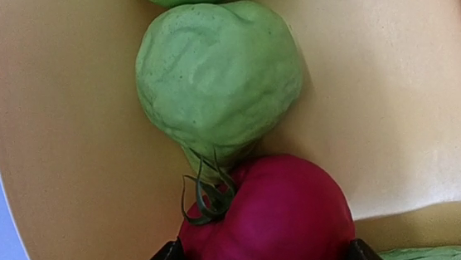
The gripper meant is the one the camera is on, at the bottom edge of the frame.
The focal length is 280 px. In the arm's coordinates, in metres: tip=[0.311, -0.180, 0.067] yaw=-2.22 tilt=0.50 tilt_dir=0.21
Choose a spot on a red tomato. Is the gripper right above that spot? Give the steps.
Red tomato: at (269, 233)
Going straight down, the gripper lands at: (264, 256)
Gap right in the image ≈ 0.007 m
Gap up in the image ≈ 0.018 m
Image right, in the arm's axes = (cos(yaw), sin(yaw)) = (cos(-2.22), sin(-2.22)) = (-0.605, -0.797)
Image up, in the arm's axes = (-sin(yaw), cos(yaw)) = (0.797, -0.605)
Move = gap right · image right + gap up · image up = 0.007 · (-0.605, -0.797) + 0.018 · (0.797, -0.605) = (0.010, -0.016) m
New position = tip + move = (0.311, -0.180) + (0.010, -0.016) = (0.321, -0.196) m
Length of the move = √(0.010² + (-0.016)²) = 0.019 m
Lined up (within 0.02 m)? 0.019 < 0.02, so yes
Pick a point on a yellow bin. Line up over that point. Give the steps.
Yellow bin: at (390, 71)
Going straight down, the gripper lands at: (264, 256)
Gap right in the image ≈ 0.041 m
Gap up in the image ≈ 0.066 m
Image right, in the arm's axes = (cos(yaw), sin(yaw)) = (cos(-2.22), sin(-2.22)) = (-0.605, -0.797)
Image up, in the arm's axes = (-sin(yaw), cos(yaw)) = (0.797, -0.605)
Move = gap right · image right + gap up · image up = 0.041 · (-0.605, -0.797) + 0.066 · (0.797, -0.605) = (0.028, -0.073) m
New position = tip + move = (0.311, -0.180) + (0.028, -0.073) = (0.339, -0.253) m
Length of the move = √(0.028² + (-0.073)²) = 0.078 m
Already lined up (within 0.02 m)? 0.078 ≥ 0.02, so no
